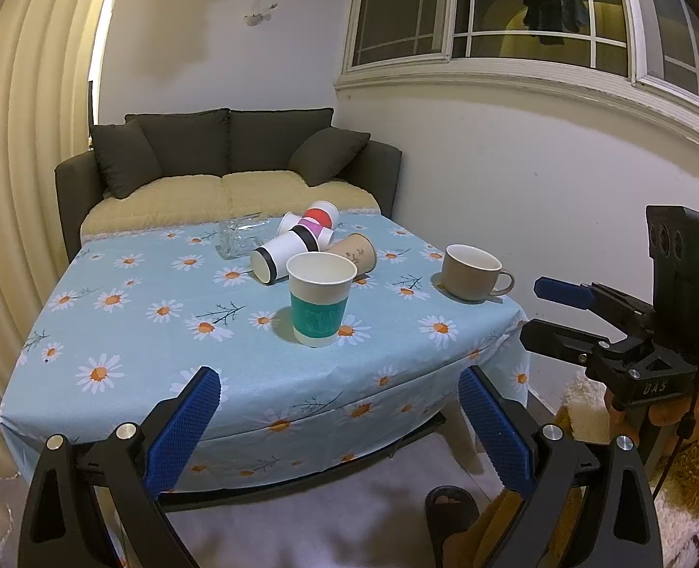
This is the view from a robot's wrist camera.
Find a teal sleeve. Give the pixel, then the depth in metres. (319, 320), 0.316 meters
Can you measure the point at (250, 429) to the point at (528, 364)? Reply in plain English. 0.493 meters or so.
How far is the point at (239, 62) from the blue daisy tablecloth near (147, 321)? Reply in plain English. It's about 1.550 meters.
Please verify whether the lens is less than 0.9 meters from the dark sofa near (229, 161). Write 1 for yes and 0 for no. 0
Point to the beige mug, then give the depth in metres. (472, 273), 0.437 meters
